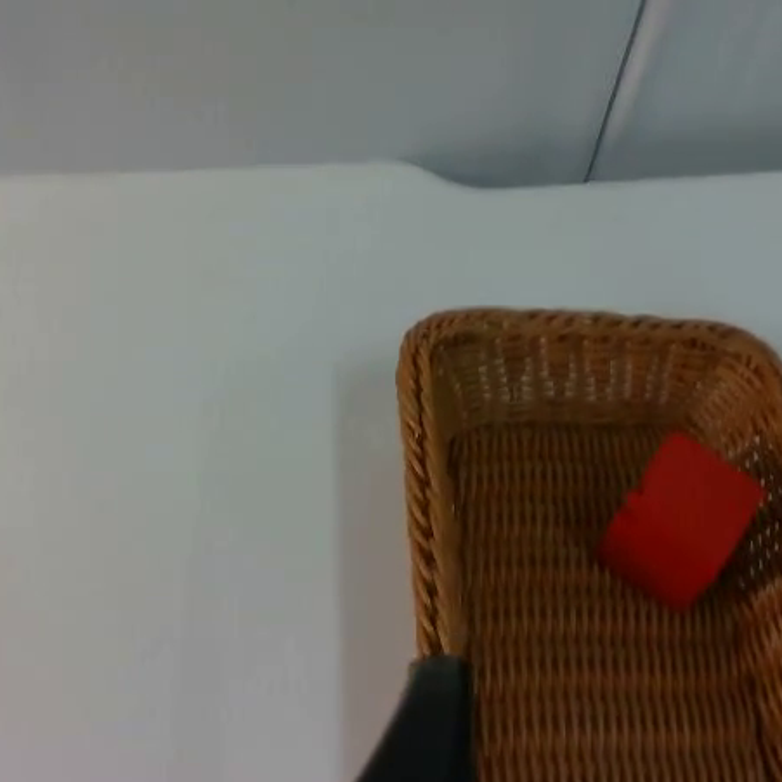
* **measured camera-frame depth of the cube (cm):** 44.8
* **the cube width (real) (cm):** 4.8
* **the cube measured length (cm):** 7.0
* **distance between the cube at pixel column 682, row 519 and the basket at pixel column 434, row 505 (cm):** 10.5
